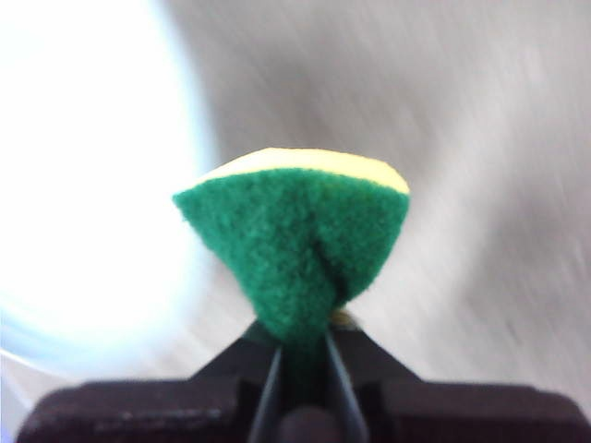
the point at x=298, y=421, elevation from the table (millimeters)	196
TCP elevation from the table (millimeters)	144
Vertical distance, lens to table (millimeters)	274
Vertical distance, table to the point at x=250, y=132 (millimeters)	0
